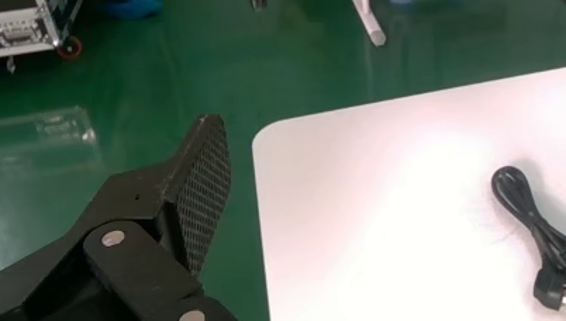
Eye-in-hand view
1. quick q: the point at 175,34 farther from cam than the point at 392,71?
Yes.
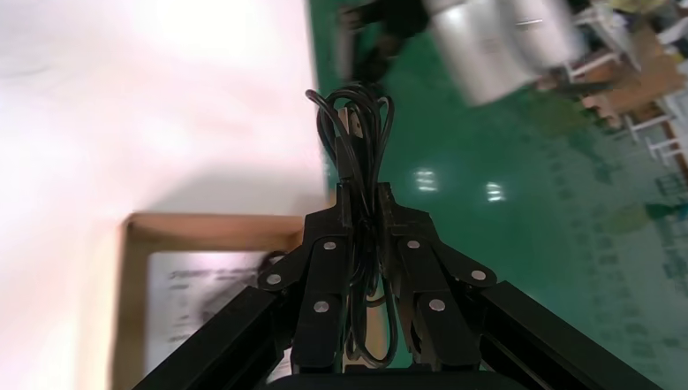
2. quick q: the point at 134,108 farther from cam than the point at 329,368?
Yes.
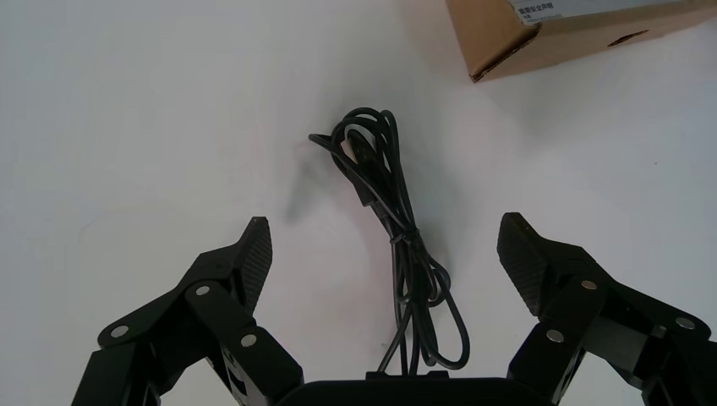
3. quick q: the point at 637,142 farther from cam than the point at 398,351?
Yes.
